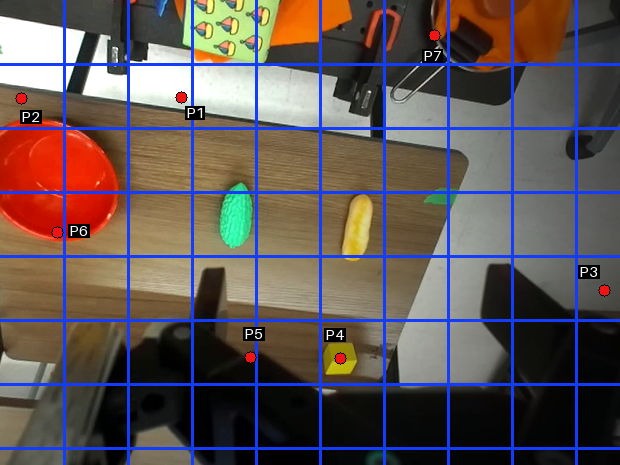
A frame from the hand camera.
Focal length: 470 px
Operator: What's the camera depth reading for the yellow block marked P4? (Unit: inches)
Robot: approx. 31.0 inches
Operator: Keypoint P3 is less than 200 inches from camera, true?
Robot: yes
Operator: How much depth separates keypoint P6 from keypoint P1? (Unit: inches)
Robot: approx. 24.1 inches
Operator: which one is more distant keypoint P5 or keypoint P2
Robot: keypoint P2
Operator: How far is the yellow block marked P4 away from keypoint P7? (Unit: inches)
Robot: approx. 20.0 inches
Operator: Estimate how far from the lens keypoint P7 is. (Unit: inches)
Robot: approx. 19.7 inches
